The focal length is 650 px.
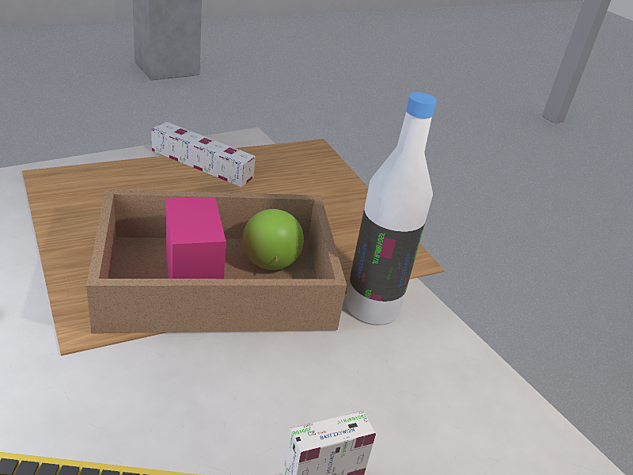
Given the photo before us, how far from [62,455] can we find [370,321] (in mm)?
395

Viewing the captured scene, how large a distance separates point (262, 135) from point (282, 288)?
0.530 m

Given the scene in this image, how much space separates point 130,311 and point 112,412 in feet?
0.400

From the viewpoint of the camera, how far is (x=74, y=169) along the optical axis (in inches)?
41.35

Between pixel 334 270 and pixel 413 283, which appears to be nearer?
pixel 334 270

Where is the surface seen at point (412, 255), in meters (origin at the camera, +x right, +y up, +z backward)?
(0.118, -0.022, -0.794)

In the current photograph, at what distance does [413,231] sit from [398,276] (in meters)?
0.068

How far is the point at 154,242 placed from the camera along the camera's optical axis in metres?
0.919

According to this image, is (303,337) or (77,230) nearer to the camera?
(303,337)

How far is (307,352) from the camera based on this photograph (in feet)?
2.602

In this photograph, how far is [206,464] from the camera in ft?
2.137

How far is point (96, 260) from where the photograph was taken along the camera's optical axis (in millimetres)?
761

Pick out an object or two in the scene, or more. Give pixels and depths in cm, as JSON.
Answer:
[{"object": "bottle", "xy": [393, 221], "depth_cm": 75.1}, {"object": "box", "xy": [203, 153], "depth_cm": 107.4}, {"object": "block", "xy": [195, 239], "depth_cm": 77.2}]

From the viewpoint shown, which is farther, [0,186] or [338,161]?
[338,161]

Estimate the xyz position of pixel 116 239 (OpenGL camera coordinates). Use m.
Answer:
(-0.281, -0.003, -0.913)

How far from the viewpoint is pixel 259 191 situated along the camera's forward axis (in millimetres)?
1067

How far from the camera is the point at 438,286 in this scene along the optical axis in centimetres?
202.1

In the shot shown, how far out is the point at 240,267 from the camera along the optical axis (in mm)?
898
